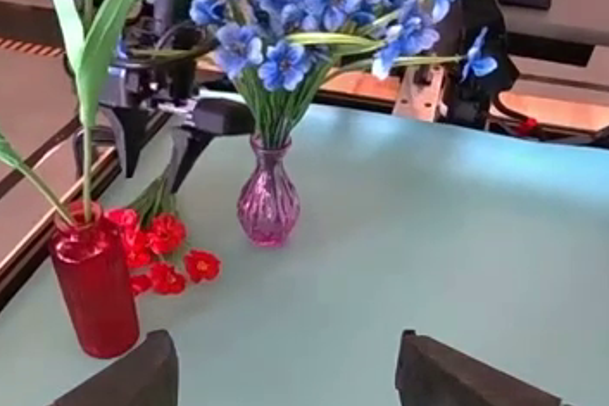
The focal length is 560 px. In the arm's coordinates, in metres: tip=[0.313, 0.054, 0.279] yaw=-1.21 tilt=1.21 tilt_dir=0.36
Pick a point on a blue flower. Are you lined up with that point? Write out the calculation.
Blue flower: at (283, 69)
Spot straight below the gripper: below the image
Gap right in the image ≈ 0.015 m
Gap up in the image ≈ 0.275 m
Image right, in the arm's axes = (cos(yaw), sin(yaw)) = (cos(-1.21), sin(-1.21)) = (0.353, -0.936)
Image up, in the arm's axes = (-sin(yaw), cos(yaw)) = (0.936, 0.353)
Move = gap right × image right + gap up × image up = 0.015 × (0.353, -0.936) + 0.275 × (0.936, 0.353) = (0.263, 0.083) m
Goal = tip + move = (0.313, 0.054) + (0.263, 0.083) = (0.576, 0.137) m
Distance to move = √(0.263² + 0.083²) = 0.276 m
Lined up (within 0.02 m)? 0.276 ≥ 0.02, so no
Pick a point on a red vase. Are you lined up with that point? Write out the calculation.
Red vase: at (85, 246)
Spot straight below the gripper: below the image
Gap right in the image ≈ -0.122 m
Gap up in the image ≈ 0.233 m
Image right, in the arm's axes = (cos(yaw), sin(yaw)) = (cos(-1.21), sin(-1.21)) = (0.353, -0.936)
Image up, in the arm's axes = (-sin(yaw), cos(yaw)) = (0.936, 0.353)
Move = gap right × image right + gap up × image up = -0.122 × (0.353, -0.936) + 0.233 × (0.936, 0.353) = (0.175, 0.196) m
Goal = tip + move = (0.313, 0.054) + (0.175, 0.196) = (0.488, 0.250) m
Distance to move = √(0.175² + 0.196²) = 0.263 m
Lined up (within 0.02 m)? 0.263 ≥ 0.02, so no
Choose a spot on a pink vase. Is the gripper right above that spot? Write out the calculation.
Pink vase: at (268, 204)
Spot straight below the gripper: below the image
Gap right in the image ≈ 0.013 m
Gap up in the image ≈ 0.358 m
Image right, in the arm's axes = (cos(yaw), sin(yaw)) = (cos(-1.21), sin(-1.21)) = (0.353, -0.936)
Image up, in the arm's axes = (-sin(yaw), cos(yaw)) = (0.936, 0.353)
Move = gap right × image right + gap up × image up = 0.013 × (0.353, -0.936) + 0.358 × (0.936, 0.353) = (0.340, 0.114) m
Goal = tip + move = (0.313, 0.054) + (0.340, 0.114) = (0.653, 0.168) m
Distance to move = √(0.340² + 0.114²) = 0.359 m
Lined up (within 0.02 m)? 0.359 ≥ 0.02, so no
